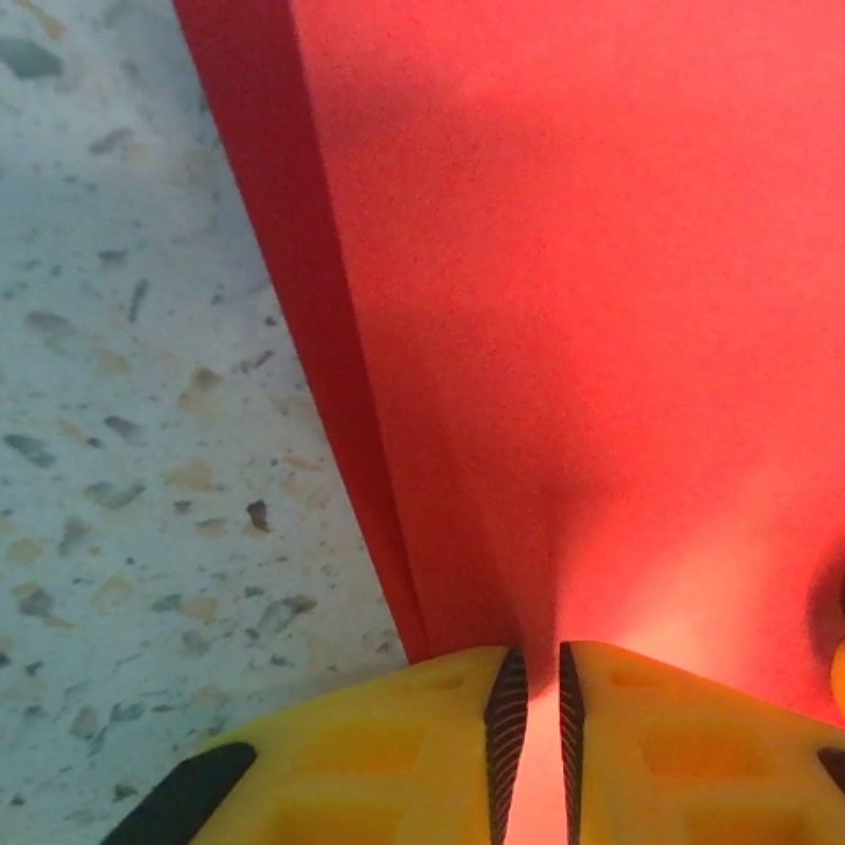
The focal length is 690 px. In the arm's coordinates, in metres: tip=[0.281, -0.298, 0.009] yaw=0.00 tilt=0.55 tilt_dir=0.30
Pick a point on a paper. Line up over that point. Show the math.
Paper: at (666, 282)
Going straight down, the gripper lands at: (533, 673)
Offset right in the picture ≈ 0.018 m
Offset up in the picture ≈ 0.052 m
Picture right, in the arm's axes = (cos(yaw), sin(yaw)) = (cos(0.00), sin(0.00)) = (1.000, 0.000)
Picture up, in the arm's axes = (-sin(yaw), cos(yaw)) = (0.000, 1.000)
Move = offset right × picture right + offset up × picture up = 0.018 × (1.000, 0.000) + 0.052 × (0.000, 1.000) = (0.018, 0.052) m
Goal = tip + move = (0.281, -0.298) + (0.018, 0.052) = (0.299, -0.246) m
Length of the move = √(0.018² + 0.052²) = 0.055 m
Already lined up (within 0.02 m)? 0.055 ≥ 0.02, so no
